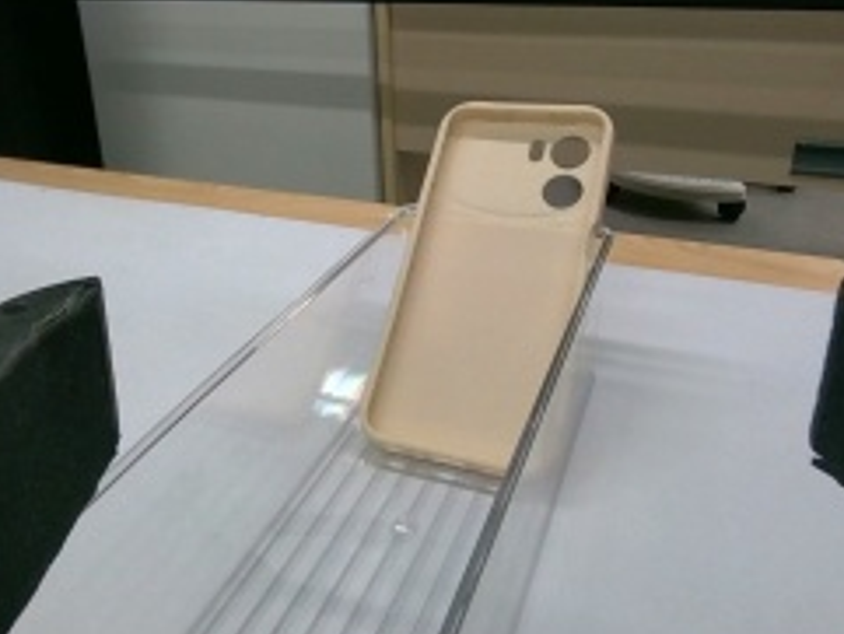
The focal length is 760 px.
Would you mind estimating how wide the beige phone case is? Round it.
Approximately 8 centimeters

